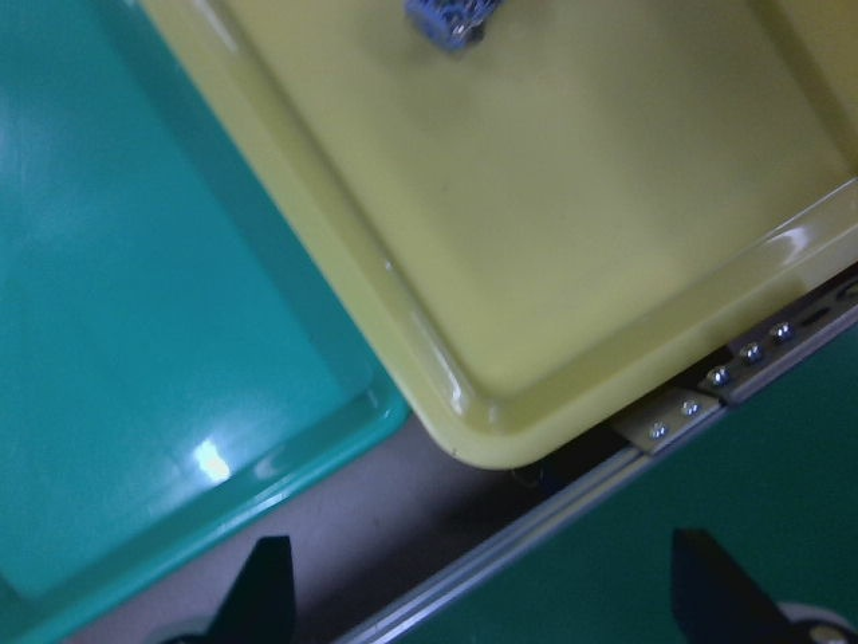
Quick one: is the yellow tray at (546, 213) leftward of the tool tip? nope
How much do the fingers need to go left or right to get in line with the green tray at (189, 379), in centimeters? 12.7 centimeters to the left
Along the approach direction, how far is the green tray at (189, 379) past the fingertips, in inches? 5.5 inches
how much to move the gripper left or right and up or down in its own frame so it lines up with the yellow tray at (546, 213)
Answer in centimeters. 4.1 centimeters to the right; 9.3 centimeters up
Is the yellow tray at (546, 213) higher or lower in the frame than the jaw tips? higher
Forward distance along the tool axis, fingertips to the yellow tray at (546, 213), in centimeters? 14.2 centimeters
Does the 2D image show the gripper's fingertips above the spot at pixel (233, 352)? nope
